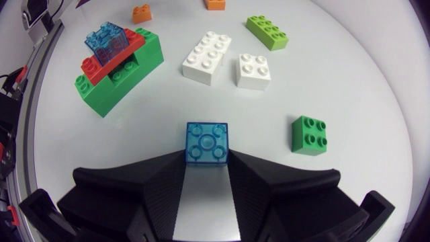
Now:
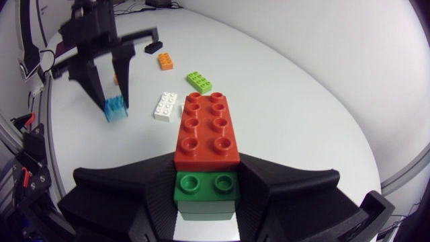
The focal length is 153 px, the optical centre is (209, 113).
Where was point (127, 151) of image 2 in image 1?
[118, 131]
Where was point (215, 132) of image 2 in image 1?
moved
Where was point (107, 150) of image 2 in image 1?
[89, 124]
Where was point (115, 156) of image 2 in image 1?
[98, 136]
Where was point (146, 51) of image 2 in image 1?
out of view
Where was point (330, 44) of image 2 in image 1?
out of view
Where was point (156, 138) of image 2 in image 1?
[179, 113]
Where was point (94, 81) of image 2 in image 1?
out of view
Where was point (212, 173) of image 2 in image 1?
moved
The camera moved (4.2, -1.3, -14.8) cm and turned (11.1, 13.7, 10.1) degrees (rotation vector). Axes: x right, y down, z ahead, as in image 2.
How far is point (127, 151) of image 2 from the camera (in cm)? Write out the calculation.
Match in image 1: (118, 131)
Lens distortion: too large to triangulate
Depth by eye ≈ 24.4 cm
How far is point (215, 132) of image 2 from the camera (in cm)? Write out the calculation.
Match in image 1: it moved, so can't triangulate
Depth by eye ≈ 8.4 cm
